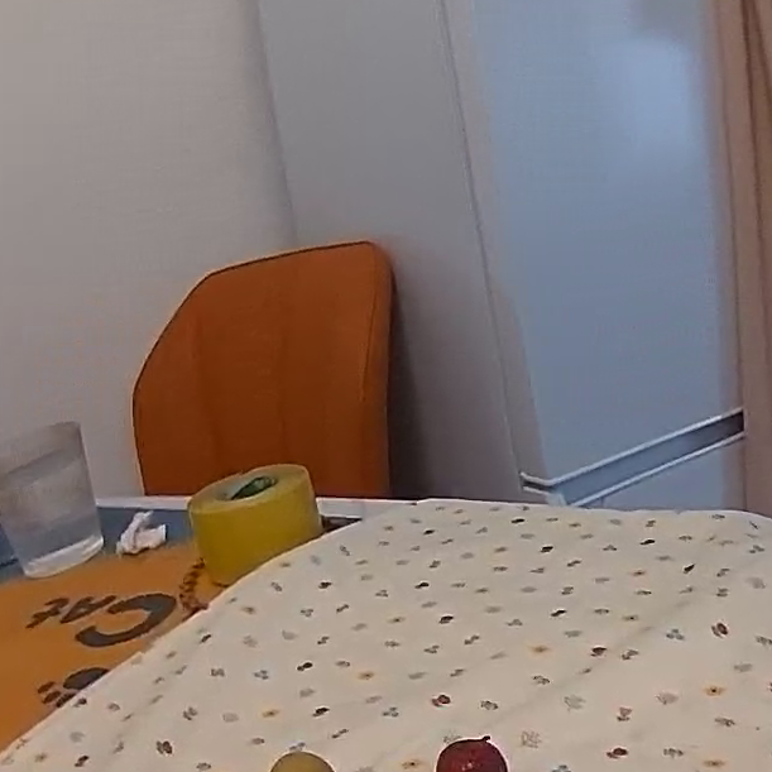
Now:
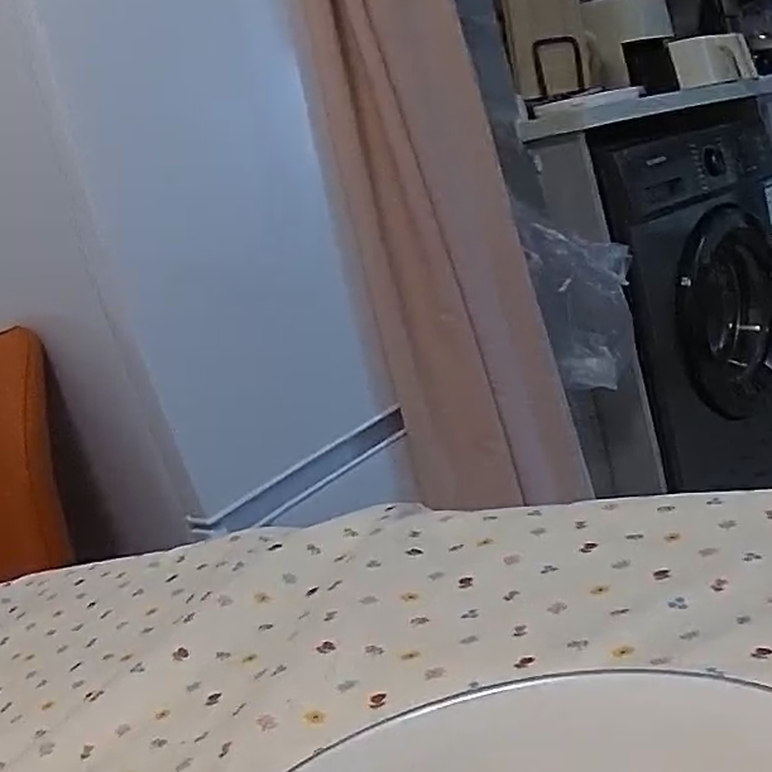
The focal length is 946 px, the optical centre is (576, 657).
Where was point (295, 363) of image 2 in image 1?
[656, 345]
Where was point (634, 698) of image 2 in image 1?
out of view
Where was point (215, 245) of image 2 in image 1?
[603, 209]
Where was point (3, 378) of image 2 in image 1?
[344, 291]
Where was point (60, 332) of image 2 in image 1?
[413, 258]
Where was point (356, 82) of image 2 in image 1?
[756, 81]
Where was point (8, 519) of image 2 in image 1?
[318, 434]
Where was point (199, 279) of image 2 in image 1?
[582, 239]
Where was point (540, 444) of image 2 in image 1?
out of view
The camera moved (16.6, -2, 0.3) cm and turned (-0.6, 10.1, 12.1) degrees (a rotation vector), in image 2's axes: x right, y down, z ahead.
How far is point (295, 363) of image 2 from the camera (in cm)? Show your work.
In image 1: (656, 345)
Lens distortion: too large to triangulate
Estimated depth ≈ 107.3 cm
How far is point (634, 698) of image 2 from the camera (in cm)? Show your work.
In image 1: out of view, so can't triangulate
Estimated depth ≈ 25.1 cm
